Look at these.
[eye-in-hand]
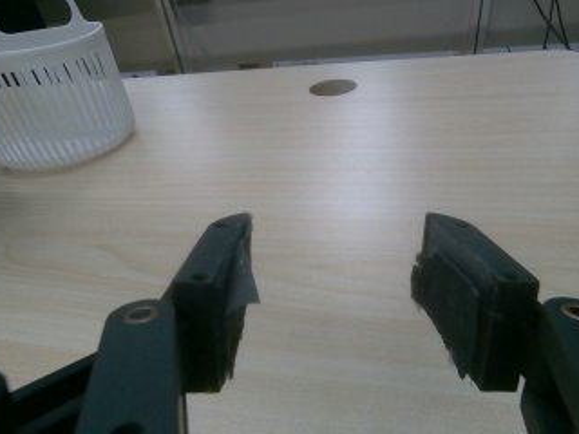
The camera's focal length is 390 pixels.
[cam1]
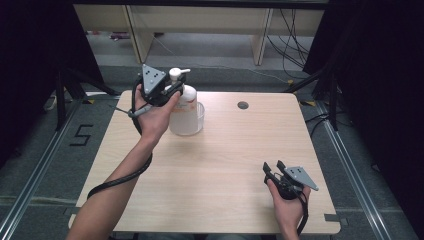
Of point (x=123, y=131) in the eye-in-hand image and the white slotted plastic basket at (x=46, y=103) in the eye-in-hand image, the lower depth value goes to the white slotted plastic basket at (x=46, y=103) in the eye-in-hand image.
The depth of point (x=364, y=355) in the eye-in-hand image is 164 mm.
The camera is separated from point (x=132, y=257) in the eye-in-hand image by 236 mm.
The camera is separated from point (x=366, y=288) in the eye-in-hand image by 194 mm.
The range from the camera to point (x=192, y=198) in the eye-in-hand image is 280 mm.
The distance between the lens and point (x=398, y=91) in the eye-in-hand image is 392 mm.
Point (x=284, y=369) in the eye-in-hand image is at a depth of 164 mm.
